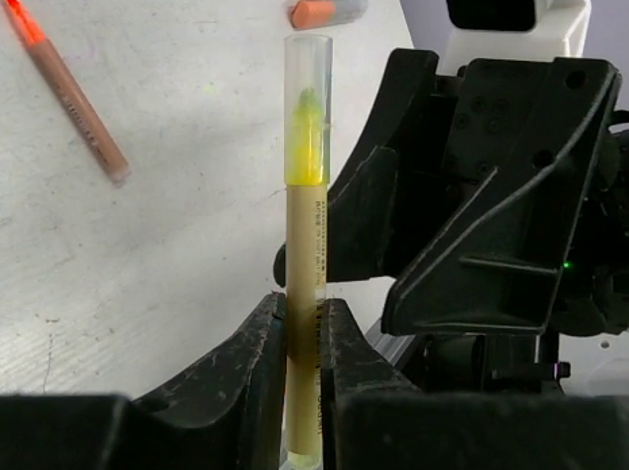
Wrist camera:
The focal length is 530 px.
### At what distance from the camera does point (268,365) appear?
It's about 10.1 centimeters away.

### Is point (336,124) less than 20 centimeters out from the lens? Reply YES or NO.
NO

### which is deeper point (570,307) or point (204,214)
Probably point (204,214).

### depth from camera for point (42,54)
The camera is 27.8 centimeters from point (42,54).

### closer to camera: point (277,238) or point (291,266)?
Point (291,266) is the nearer one.

